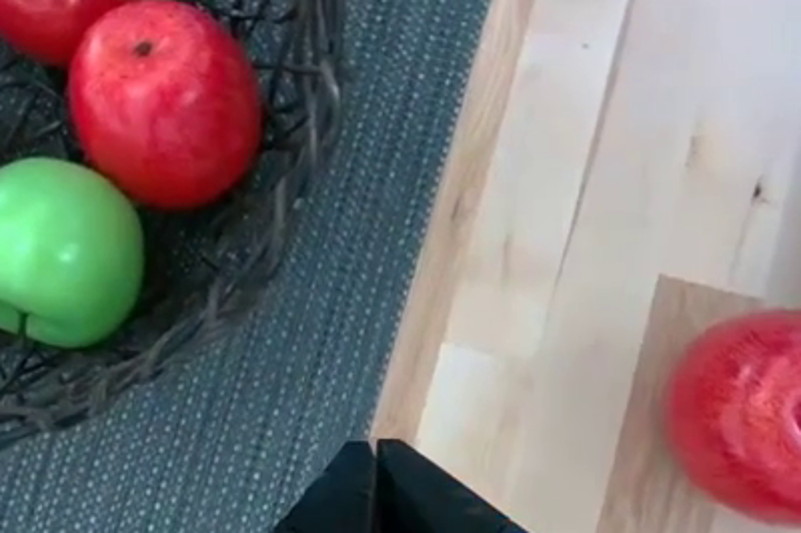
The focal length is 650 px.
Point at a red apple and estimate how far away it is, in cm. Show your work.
Position in the image: (799, 423)
Opposite edges: (797, 311), (797, 523)
Apparent size = 523 − 311 = 212 px
Real size ≈ 7.6 cm
Depth = focal length × real size / apparent size = 650 × 7.6 / 212 = 23.3 cm
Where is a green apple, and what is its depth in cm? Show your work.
Position in the image: (45, 241)
Opposite edges: (21, 329), (74, 165)
Apparent size = √((74 − 21)² + (329 − 165)²) = 172 px
Real size ≈ 6.9 cm
Depth = focal length × real size / apparent size = 650 × 6.9 / 172 = 26.1 cm
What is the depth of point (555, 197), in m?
0.309
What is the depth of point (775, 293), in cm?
29.2
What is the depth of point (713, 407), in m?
0.234
